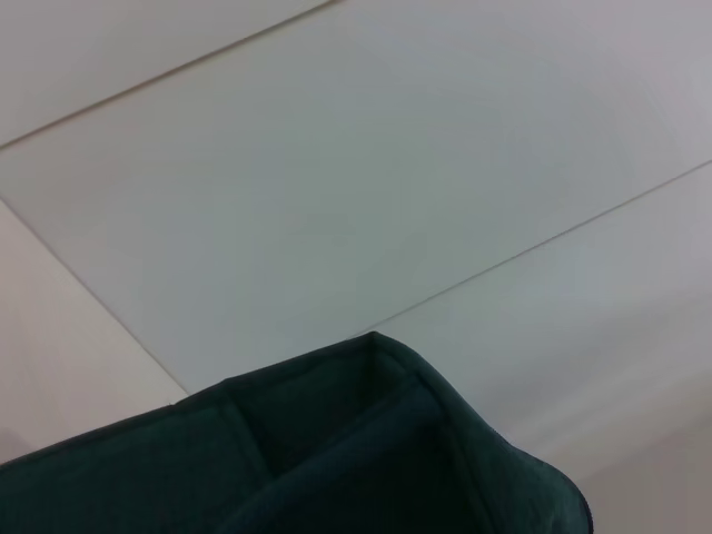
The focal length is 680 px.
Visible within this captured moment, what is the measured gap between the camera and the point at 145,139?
17.13 inches

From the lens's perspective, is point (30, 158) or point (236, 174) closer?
point (30, 158)

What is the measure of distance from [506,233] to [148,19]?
0.416 m

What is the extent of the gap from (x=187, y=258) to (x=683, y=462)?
1.542 metres

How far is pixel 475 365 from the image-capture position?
88.1 centimetres

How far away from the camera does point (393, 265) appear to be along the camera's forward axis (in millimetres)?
643

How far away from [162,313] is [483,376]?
1.621ft

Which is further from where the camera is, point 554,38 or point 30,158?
point 554,38

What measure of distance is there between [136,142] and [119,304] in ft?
0.526

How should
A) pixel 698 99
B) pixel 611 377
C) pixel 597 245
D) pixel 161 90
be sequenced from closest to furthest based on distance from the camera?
1. pixel 161 90
2. pixel 698 99
3. pixel 597 245
4. pixel 611 377

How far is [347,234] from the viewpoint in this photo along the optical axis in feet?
1.909

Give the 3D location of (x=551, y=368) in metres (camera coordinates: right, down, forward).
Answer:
(0.295, 0.144, 0.994)

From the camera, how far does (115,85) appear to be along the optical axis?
400mm

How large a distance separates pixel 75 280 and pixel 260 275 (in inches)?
5.80

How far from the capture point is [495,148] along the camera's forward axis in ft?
1.890

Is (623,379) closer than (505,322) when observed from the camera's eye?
No

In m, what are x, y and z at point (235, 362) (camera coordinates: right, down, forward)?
(-0.111, 0.090, 0.663)

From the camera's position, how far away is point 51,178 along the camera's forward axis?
431mm

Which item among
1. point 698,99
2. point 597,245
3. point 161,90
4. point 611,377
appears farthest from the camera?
point 611,377

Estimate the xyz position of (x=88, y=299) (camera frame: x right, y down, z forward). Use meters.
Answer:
(-0.196, 0.022, 0.515)

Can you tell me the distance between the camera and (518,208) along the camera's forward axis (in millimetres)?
655

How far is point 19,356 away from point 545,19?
0.409 meters

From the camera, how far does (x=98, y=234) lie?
479mm
